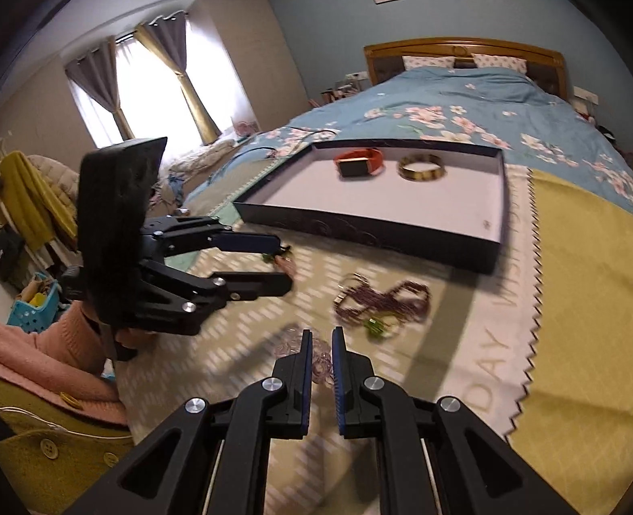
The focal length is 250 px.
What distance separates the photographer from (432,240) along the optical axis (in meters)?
0.164

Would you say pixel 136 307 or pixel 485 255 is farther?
pixel 485 255

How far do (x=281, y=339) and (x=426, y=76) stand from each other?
199.7 cm

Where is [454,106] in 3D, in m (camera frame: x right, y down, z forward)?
(0.502, -0.571, 0.687)

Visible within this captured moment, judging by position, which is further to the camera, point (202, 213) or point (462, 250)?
point (202, 213)

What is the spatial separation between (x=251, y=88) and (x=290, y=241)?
2.590 m

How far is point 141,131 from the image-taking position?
1725 millimetres

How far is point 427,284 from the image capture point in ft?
0.538

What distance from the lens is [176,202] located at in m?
1.887

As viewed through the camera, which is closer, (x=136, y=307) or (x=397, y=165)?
(x=136, y=307)

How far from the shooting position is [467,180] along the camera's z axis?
0.783 ft

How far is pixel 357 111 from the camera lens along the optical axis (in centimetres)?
97.9

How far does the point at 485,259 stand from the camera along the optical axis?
0.470ft

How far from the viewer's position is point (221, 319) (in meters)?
0.204

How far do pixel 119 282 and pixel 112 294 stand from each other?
11mm

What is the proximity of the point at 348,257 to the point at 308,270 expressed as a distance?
0.036 metres

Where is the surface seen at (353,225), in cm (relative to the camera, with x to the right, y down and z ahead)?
(3.1, -2.7, 20.3)

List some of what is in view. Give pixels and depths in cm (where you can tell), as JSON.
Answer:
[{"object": "yellow-green blanket", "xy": [581, 299]}, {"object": "pink bead bracelet", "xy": [318, 356]}, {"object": "tray", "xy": [359, 235], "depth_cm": 20.9}]
